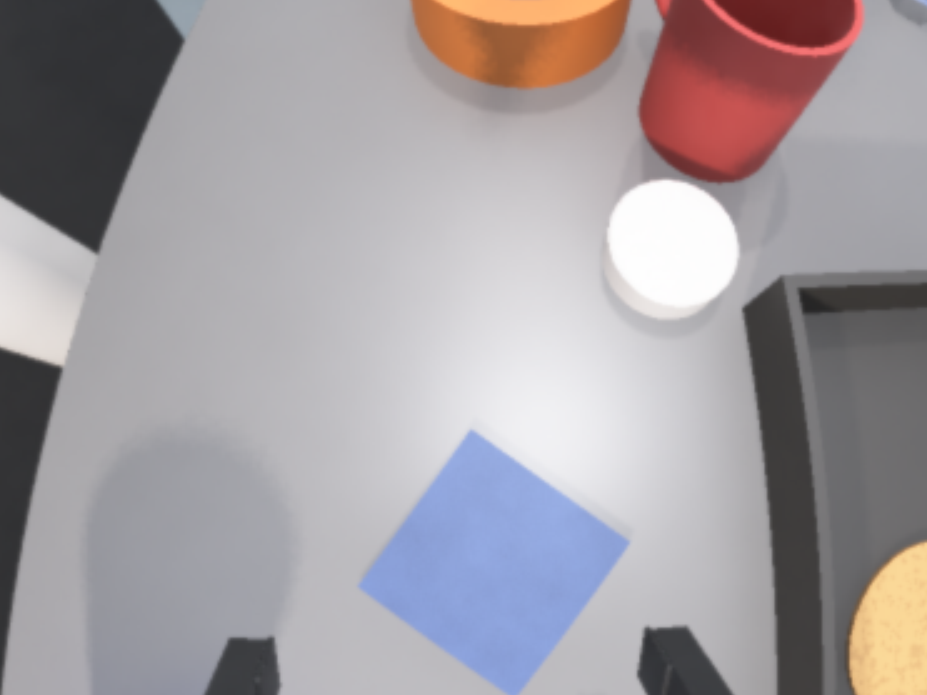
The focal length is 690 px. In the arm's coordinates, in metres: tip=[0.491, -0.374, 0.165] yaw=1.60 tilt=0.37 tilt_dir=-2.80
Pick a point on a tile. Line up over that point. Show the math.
Tile: pixel (493, 563)
Going straight down, the gripper lands at: (477, 598)
Offset right in the image ≈ 0.007 m
Offset up in the image ≈ 0.014 m
Image right, in the arm's axes = (cos(yaw), sin(yaw)) = (cos(1.60), sin(1.60)) = (-0.029, 1.000)
Image up, in the arm's axes = (-sin(yaw), cos(yaw)) = (-1.000, -0.029)
Move = offset right × image right + offset up × image up = 0.007 × (-0.029, 1.000) + 0.014 × (-1.000, -0.029) = (-0.014, 0.007) m
Target = tip + move = (0.491, -0.374) + (-0.014, 0.007) = (0.477, -0.367) m
Length of the move = √((-0.014)² + 0.007²) = 0.016 m
Lined up before the move (within 0.02 m)? 0.016 < 0.02, so yes
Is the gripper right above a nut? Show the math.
Nut: pixel (913, 3)
Going straight down, the gripper lands at: (477, 598)
Offset right in the image ≈ 0.248 m
Offset up in the image ≈ 0.293 m
Image right, in the arm's axes = (cos(yaw), sin(yaw)) = (cos(1.60), sin(1.60)) = (-0.029, 1.000)
Image up, in the arm's axes = (-sin(yaw), cos(yaw)) = (-1.000, -0.029)
Move = offset right × image right + offset up × image up = 0.248 × (-0.029, 1.000) + 0.293 × (-1.000, -0.029) = (-0.300, 0.240) m
Target = tip + move = (0.491, -0.374) + (-0.300, 0.240) = (0.191, -0.134) m
Length of the move = √((-0.300)² + 0.240²) = 0.384 m
Lined up (within 0.02 m)? 0.384 ≥ 0.02, so no
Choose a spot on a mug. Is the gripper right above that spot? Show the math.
Mug: pixel (725, 68)
Going straight down, the gripper lands at: (477, 598)
Offset right in the image ≈ 0.092 m
Offset up in the image ≈ 0.180 m
Image right, in the arm's axes = (cos(yaw), sin(yaw)) = (cos(1.60), sin(1.60)) = (-0.029, 1.000)
Image up, in the arm's axes = (-sin(yaw), cos(yaw)) = (-1.000, -0.029)
Move = offset right × image right + offset up × image up = 0.092 × (-0.029, 1.000) + 0.180 × (-1.000, -0.029) = (-0.183, 0.087) m
Target = tip + move = (0.491, -0.374) + (-0.183, 0.087) = (0.308, -0.287) m
Length of the move = √((-0.183)² + 0.087²) = 0.203 m
Lined up (within 0.02 m)? 0.203 ≥ 0.02, so no
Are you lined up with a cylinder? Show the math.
Cylinder: pixel (668, 248)
Going straight down, the gripper lands at: (477, 598)
Offset right in the image ≈ 0.078 m
Offset up in the image ≈ 0.134 m
Image right, in the arm's axes = (cos(yaw), sin(yaw)) = (cos(1.60), sin(1.60)) = (-0.029, 1.000)
Image up, in the arm's axes = (-sin(yaw), cos(yaw)) = (-1.000, -0.029)
Move = offset right × image right + offset up × image up = 0.078 × (-0.029, 1.000) + 0.134 × (-1.000, -0.029) = (-0.136, 0.074) m
Target = tip + move = (0.491, -0.374) + (-0.136, 0.074) = (0.355, -0.300) m
Length of the move = √((-0.136)² + 0.074²) = 0.155 m
Lined up (within 0.02 m)? 0.155 ≥ 0.02, so no
